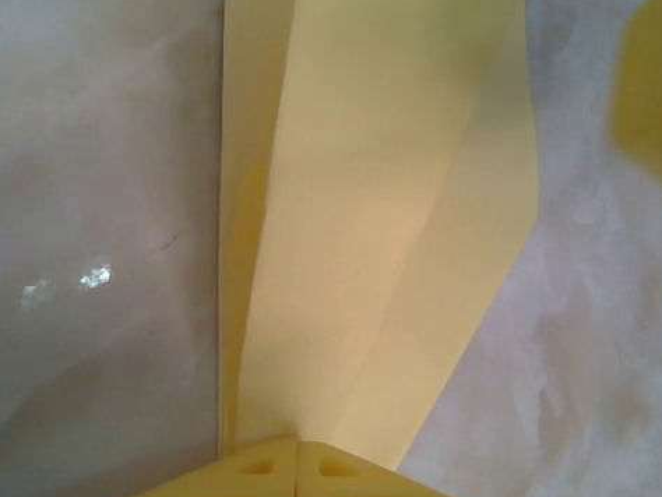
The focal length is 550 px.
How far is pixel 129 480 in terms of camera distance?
0.079 m

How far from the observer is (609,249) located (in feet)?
0.575

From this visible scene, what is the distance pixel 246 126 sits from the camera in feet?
0.312

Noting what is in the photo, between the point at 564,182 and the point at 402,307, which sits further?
the point at 564,182

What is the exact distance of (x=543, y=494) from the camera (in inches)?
5.63

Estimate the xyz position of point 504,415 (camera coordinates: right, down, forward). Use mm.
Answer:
(42, 41, 136)

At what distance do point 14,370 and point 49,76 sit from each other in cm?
4.2

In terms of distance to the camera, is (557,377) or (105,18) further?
(557,377)

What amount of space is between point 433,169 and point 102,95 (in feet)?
0.233

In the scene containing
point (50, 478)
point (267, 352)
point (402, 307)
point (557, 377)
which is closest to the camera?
point (50, 478)

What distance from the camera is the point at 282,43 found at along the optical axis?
10.2 cm

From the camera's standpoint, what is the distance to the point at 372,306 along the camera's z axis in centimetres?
10.9

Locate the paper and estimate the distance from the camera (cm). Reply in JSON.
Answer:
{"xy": [386, 208], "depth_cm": 11.4}

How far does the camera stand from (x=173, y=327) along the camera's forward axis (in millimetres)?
85

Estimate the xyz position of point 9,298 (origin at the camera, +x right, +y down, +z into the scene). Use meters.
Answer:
(-0.044, 0.007, 0.071)

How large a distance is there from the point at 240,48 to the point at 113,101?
2.6 centimetres

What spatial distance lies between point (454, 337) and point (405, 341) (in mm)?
17

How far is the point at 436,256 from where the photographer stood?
0.122m
